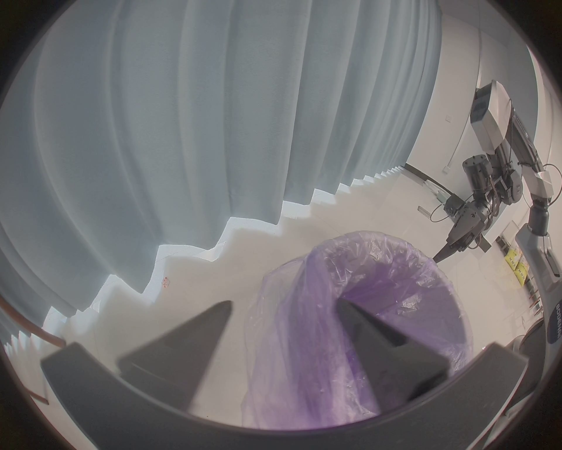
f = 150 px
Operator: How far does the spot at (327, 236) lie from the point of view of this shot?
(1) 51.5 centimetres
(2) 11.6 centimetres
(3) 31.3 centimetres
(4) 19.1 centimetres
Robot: (1) 51.5 centimetres
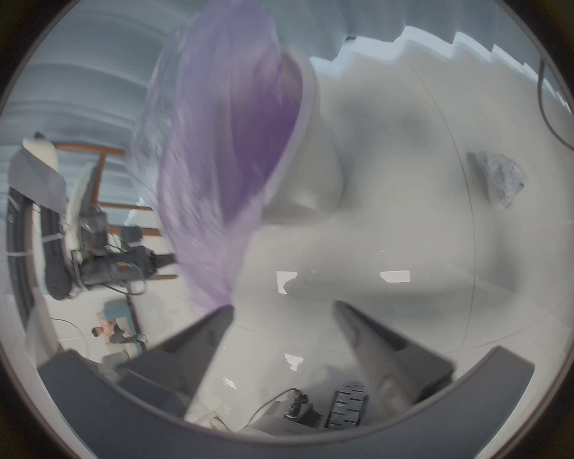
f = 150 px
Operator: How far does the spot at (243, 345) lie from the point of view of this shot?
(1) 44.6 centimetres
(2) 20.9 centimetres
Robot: (1) 44.6 centimetres
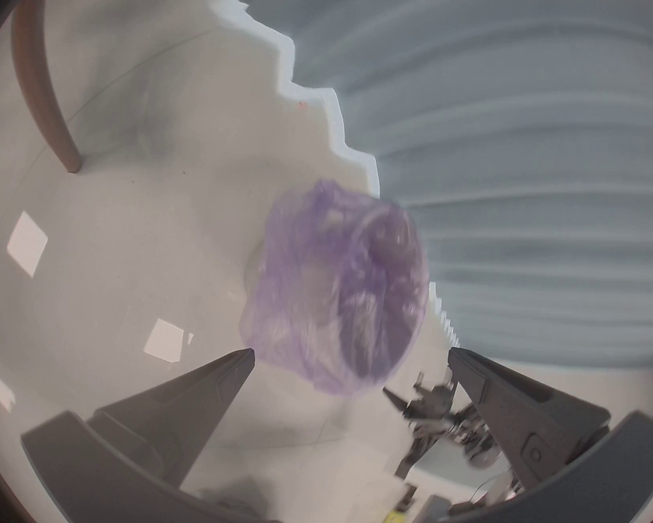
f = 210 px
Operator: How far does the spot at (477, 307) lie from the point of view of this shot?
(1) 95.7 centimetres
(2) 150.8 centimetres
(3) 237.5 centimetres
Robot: (1) 95.7 centimetres
